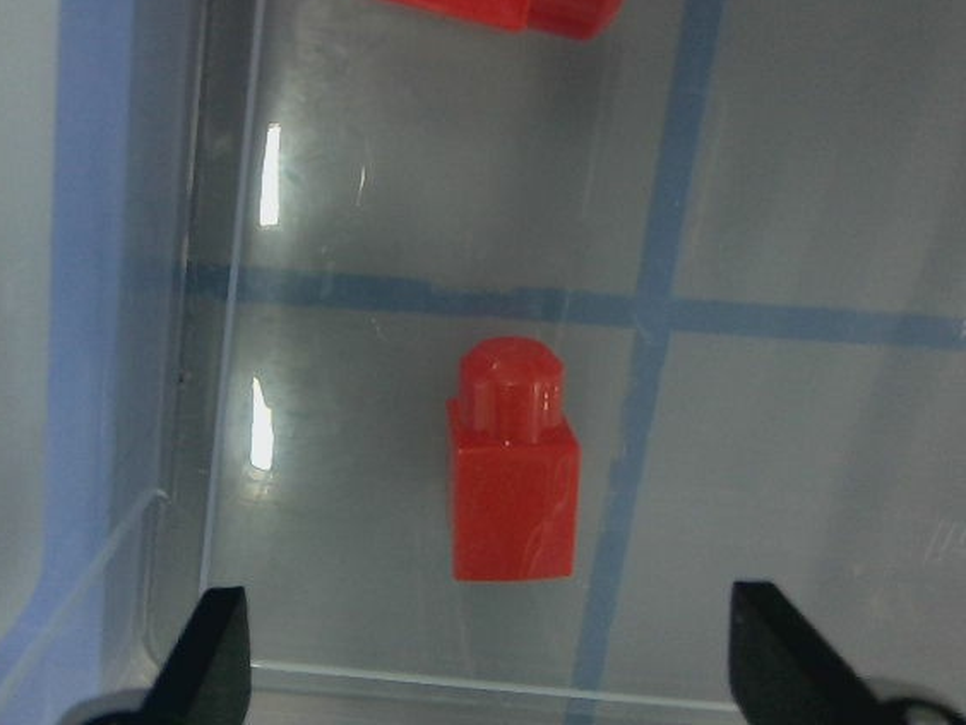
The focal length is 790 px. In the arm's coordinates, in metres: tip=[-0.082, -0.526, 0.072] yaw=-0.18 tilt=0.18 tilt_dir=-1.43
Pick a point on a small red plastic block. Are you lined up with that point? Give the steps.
Small red plastic block: at (512, 487)
Where the gripper would land: (465, 509)
Gap right in the image ≈ 0.011 m
Gap up in the image ≈ 0.005 m
Image right, in the arm's axes = (cos(yaw), sin(yaw)) = (cos(-0.18), sin(-0.18)) = (0.984, -0.179)
Image up, in the arm's axes = (-sin(yaw), cos(yaw)) = (0.179, 0.984)
Move = gap right × image right + gap up × image up = 0.011 × (0.984, -0.179) + 0.005 × (0.179, 0.984) = (0.012, 0.003) m
Goal = tip + move = (-0.082, -0.526) + (0.012, 0.003) = (-0.070, -0.523) m
Length of the move = √(0.012² + 0.003²) = 0.012 m
Lined up (within 0.02 m)? 0.012 < 0.02, so yes
